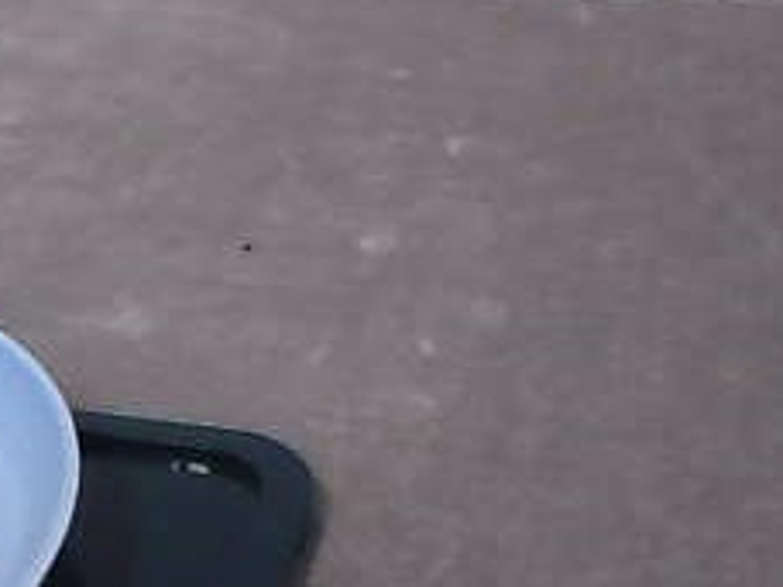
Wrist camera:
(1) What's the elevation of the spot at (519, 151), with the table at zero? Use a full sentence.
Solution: Relative to the table, the height of the spot at (519, 151) is 0.0 cm.
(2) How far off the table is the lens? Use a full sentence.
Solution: The camera is 22.4 cm above the table.
